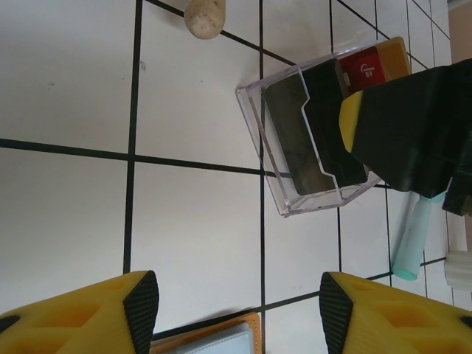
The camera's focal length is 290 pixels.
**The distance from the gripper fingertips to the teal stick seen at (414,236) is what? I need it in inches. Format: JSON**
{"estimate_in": 12.8}

